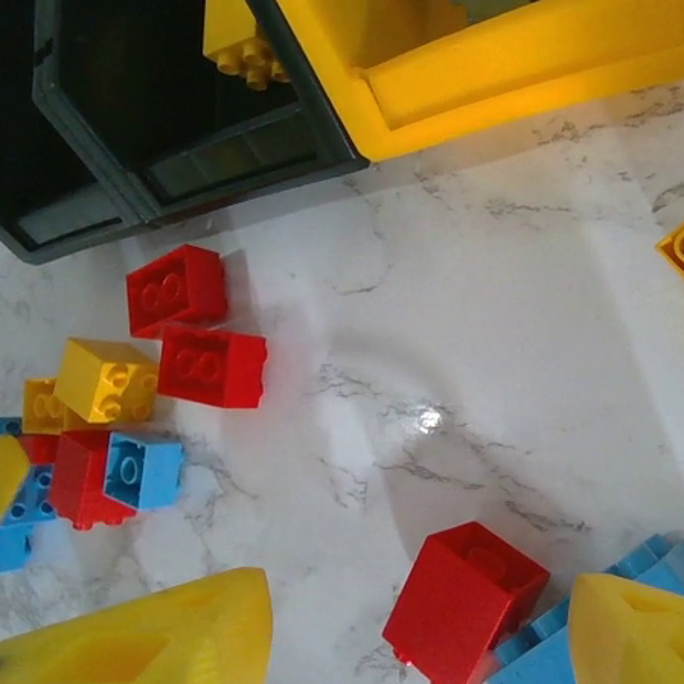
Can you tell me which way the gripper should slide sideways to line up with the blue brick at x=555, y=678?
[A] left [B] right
[B] right
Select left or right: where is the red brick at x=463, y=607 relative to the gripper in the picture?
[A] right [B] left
[A] right
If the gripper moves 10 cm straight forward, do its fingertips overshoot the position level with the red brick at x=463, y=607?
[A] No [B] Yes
[B] Yes
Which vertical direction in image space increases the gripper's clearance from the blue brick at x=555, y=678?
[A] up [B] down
[A] up
